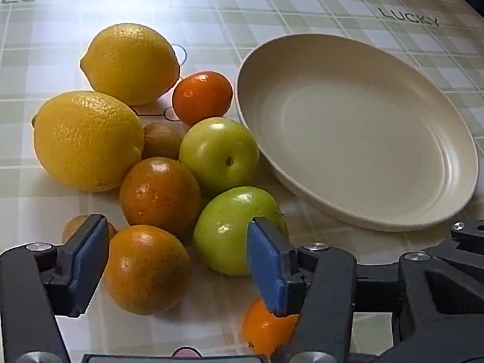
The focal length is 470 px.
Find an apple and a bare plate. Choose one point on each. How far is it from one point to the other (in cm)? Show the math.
Apple: at (221, 228), depth ≈ 22.5 cm
Bare plate: at (353, 129), depth ≈ 34.0 cm
Difference in the image plane ≈ 12.2 cm
Depth difference = 34.0 − 22.5 = 11.5 cm
Distance = √(difference in the image plane² + depth difference²) = √(12.2² + 11.5²) = 16.8 cm
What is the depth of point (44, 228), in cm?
25.0
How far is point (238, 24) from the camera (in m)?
0.433
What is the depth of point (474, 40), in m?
0.500
